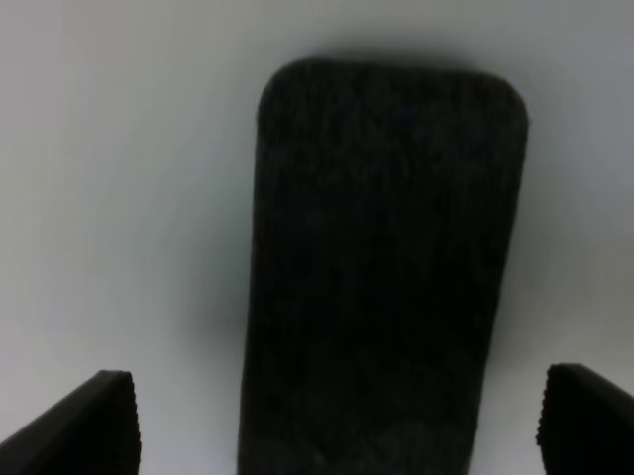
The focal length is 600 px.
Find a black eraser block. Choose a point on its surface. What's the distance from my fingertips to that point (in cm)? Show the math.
Where the fingertips would meet: at (338, 388), depth ≈ 12.4 cm
Black eraser block: at (382, 267), depth ≈ 11.9 cm
Ahead = object depth − fingertip depth = 11.9 − 12.4 = -0.5 cm
Right of the fingertips ≈ 0.9 cm
Down from the fingertips ≈ -2.5 cm
Straight-line distance = √(ahead² + right² + down²) = √((-0.5)² + 0.9² + (-2.5)²) = 2.7 cm
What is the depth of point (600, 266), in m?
0.132
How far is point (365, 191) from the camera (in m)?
0.114
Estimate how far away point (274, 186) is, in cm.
11.5
